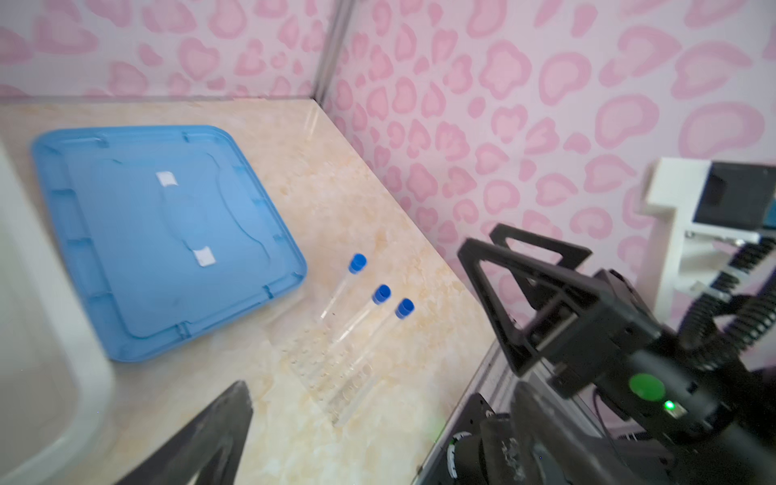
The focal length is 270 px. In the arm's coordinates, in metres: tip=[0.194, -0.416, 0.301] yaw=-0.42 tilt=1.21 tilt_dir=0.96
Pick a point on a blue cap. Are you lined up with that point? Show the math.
Blue cap: at (381, 295)
Spot straight below the gripper: (253, 459)
Error right in the picture ≈ 0.072 m
Error up in the picture ≈ 0.121 m
Picture right, in the arm's axes = (cos(yaw), sin(yaw)) = (cos(-0.42), sin(-0.42)) = (0.913, -0.408)
Picture up, in the arm's axes = (-sin(yaw), cos(yaw)) = (0.408, 0.913)
Move = error right × picture right + error up × picture up = 0.072 × (0.913, -0.408) + 0.121 × (0.408, 0.913) = (0.115, 0.081) m
Goal = tip + move = (0.194, -0.416) + (0.115, 0.081) = (0.309, -0.335) m
Length of the move = √(0.115² + 0.081²) = 0.141 m
Lined up (within 0.02 m)? 0.141 ≥ 0.02, so no
